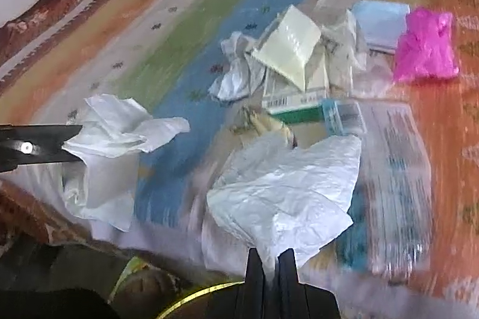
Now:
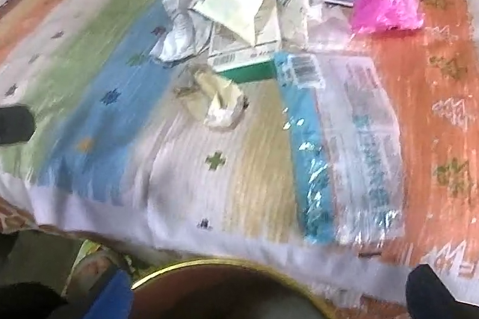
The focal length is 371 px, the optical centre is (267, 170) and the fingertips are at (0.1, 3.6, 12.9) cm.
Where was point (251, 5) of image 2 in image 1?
[303, 54]
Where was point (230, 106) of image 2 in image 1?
[281, 146]
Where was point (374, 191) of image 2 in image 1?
[405, 227]
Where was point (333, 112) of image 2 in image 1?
[372, 156]
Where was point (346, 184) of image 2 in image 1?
[381, 220]
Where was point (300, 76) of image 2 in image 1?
[345, 122]
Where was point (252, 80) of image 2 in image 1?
[301, 123]
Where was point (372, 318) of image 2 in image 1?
out of view
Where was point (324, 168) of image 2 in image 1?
[362, 205]
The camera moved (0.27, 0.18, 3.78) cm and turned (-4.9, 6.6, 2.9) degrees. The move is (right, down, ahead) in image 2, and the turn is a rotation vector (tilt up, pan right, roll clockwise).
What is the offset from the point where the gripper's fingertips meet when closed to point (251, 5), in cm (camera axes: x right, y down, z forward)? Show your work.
Same point in image 1: (303, 54)
Lens distortion: too large to triangulate
Depth ≈ 31.0 cm
Right of the camera ≈ -1.5 cm
Down from the camera ≈ -14.9 cm
Offset = (right, down, depth) − fingertips = (-1.5, -14.9, 31.0) − (0.1, 3.6, 12.9) = (-1.6, -18.5, 18.1) cm
Is that point where the fingertips would close? no
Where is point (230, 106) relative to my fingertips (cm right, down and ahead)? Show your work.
Same point in image 1: (281, 146)
Lens distortion: small
With the camera's turn undone = (281, 146) rotated by (4.9, -6.6, -2.9) degrees = (236, 114)
Shift in y = 114 − 106 = 8 px, too small to triangulate
Depth ≈ 30.5 cm
Right of the camera = (x − centre x) × depth / focal length = (230 − 267) × 30.5 / 371 = -3.0 cm
Down from the camera = (y − centre y) × depth / focal length = (106 − 170) × 30.5 / 371 = -5.3 cm
Offset = (right, down, depth) − fingertips = (-3.0, -5.3, 30.5) − (0.1, 3.6, 12.9) = (-3.1, -8.9, 17.6) cm
Is that point where the fingertips would close? no
